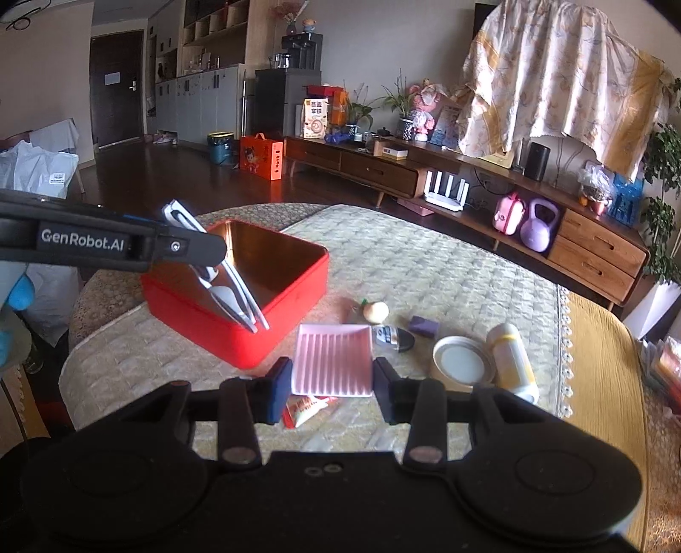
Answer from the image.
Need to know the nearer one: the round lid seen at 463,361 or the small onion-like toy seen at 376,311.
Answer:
round lid
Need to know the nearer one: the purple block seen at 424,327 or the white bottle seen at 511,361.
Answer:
white bottle
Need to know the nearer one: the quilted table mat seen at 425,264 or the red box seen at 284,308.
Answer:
red box
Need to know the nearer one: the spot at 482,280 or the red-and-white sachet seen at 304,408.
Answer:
red-and-white sachet seen at 304,408
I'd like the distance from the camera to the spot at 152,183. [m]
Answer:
2.295
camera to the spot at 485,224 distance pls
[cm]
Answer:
159.2
